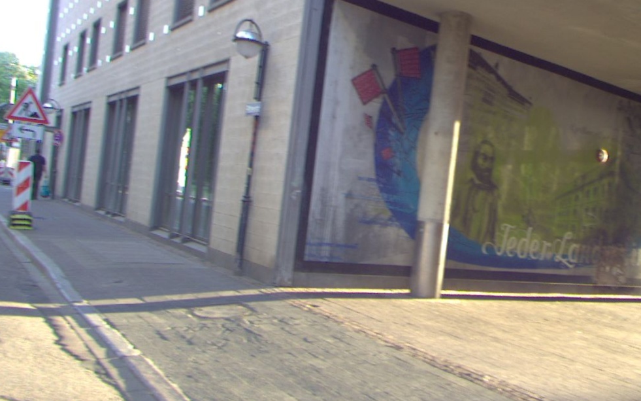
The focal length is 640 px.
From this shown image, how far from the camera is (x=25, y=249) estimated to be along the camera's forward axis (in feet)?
39.6

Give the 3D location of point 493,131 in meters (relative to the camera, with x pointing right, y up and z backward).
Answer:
(3.02, 1.17, -11.02)

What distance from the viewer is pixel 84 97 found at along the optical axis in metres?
23.5

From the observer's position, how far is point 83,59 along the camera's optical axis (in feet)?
79.4

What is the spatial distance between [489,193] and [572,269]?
280 centimetres

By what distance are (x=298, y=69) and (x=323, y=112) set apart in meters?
0.67

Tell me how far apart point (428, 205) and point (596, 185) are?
4.90 meters

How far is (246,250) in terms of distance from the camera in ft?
33.4

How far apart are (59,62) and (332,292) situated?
23.9 meters

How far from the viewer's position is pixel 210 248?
11.6 m

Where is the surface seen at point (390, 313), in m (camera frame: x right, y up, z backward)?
(0.90, -1.38, -8.11)

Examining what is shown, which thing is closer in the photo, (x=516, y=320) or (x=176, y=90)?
(x=516, y=320)

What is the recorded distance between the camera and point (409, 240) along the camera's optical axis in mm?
10277

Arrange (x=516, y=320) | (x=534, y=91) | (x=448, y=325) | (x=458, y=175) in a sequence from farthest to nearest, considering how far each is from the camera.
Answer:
(x=534, y=91) > (x=458, y=175) > (x=516, y=320) > (x=448, y=325)

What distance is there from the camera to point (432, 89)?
33.7 ft

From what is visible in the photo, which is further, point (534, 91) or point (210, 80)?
point (210, 80)

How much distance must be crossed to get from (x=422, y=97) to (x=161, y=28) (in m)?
7.97

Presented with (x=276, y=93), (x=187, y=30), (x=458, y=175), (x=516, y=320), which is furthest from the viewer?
(x=187, y=30)

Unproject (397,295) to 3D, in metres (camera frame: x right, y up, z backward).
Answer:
(1.18, -1.39, -9.72)

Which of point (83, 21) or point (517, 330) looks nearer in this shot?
point (517, 330)

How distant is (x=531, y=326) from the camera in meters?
8.27

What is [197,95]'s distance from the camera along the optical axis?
1376 cm

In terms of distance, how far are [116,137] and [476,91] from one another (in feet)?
37.9
